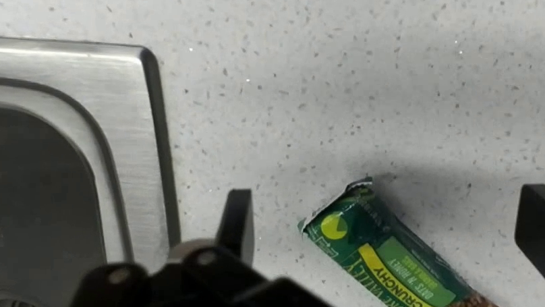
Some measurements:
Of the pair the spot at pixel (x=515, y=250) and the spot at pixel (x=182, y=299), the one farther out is the spot at pixel (x=515, y=250).
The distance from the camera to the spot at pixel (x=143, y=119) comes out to 0.273m.
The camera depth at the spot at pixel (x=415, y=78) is 0.251m.
